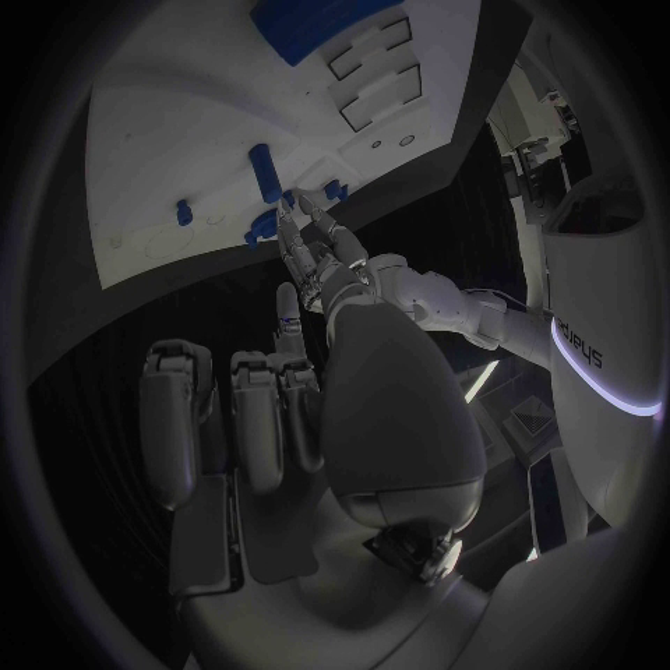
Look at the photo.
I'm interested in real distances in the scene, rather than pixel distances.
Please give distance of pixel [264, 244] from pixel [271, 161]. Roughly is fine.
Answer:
about 12 inches
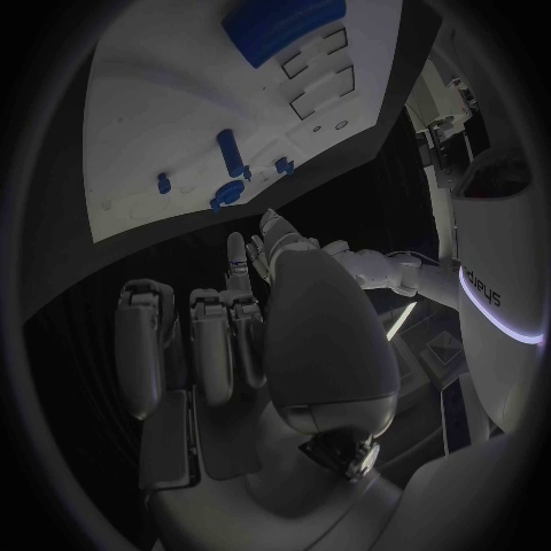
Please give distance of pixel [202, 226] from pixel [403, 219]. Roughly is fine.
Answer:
about 59 inches
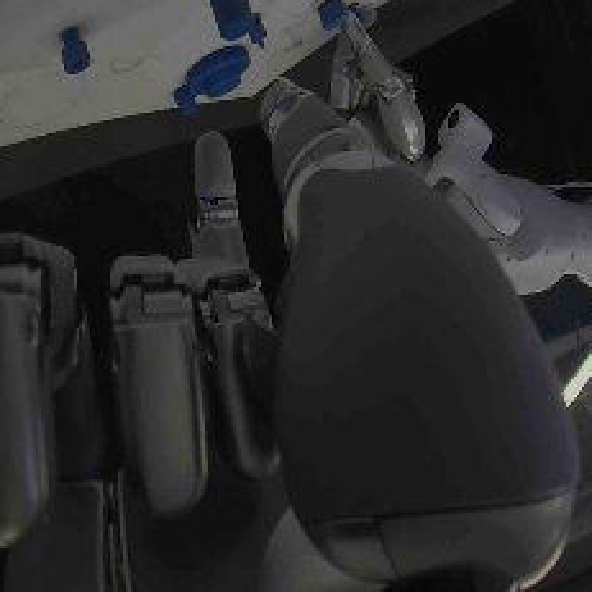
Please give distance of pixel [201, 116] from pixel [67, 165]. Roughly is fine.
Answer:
about 7 inches
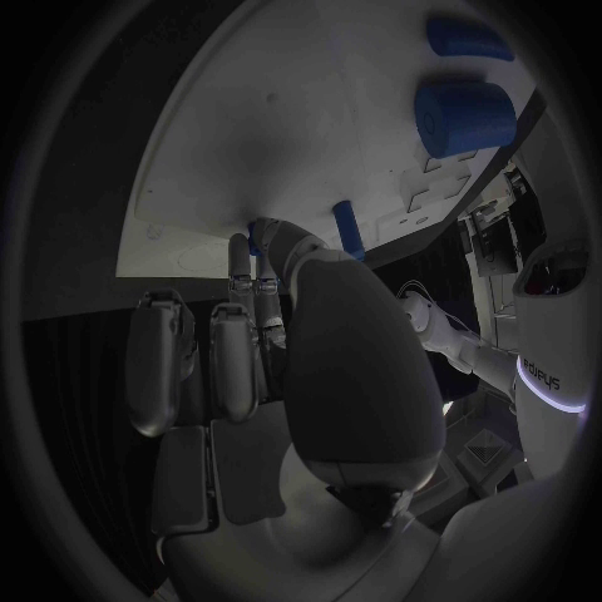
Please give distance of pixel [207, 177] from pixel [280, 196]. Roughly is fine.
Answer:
about 2 inches
